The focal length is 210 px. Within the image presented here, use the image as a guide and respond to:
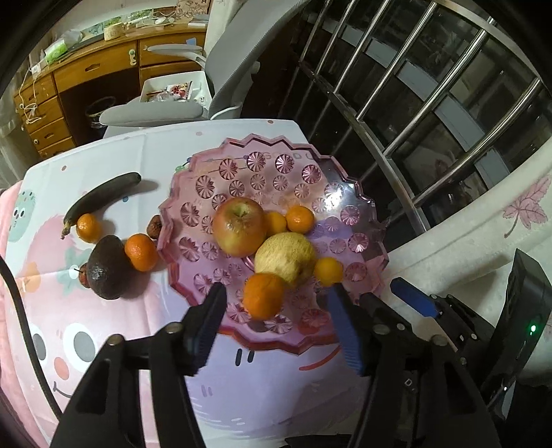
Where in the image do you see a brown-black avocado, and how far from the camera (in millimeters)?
(105, 272), 172 millimeters

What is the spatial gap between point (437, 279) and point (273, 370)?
227 millimetres

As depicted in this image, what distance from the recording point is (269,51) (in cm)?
55.8

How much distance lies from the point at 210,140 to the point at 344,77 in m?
0.370

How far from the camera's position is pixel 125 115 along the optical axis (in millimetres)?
298

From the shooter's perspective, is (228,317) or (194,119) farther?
(194,119)

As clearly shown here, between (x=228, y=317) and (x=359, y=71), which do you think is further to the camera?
(x=359, y=71)

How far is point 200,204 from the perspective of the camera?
0.810 ft

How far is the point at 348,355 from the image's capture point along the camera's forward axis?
0.073 m

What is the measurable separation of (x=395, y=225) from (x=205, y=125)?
0.430 metres

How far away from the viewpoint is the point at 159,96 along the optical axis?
0.553 m

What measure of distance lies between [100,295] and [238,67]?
0.483m

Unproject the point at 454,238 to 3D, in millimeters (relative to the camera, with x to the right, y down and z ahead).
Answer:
(194, 5, 169)

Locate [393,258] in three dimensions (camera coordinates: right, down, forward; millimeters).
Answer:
(170, 35, 270)

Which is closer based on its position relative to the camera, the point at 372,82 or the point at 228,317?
the point at 228,317

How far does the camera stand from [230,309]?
195mm

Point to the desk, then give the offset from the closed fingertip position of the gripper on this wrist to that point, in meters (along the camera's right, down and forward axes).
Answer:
[131, 317], offset (-0.175, 0.068, 0.071)

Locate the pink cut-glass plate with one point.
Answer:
(348, 196)

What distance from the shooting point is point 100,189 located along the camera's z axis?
0.733ft

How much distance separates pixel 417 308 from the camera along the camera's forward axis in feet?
0.534
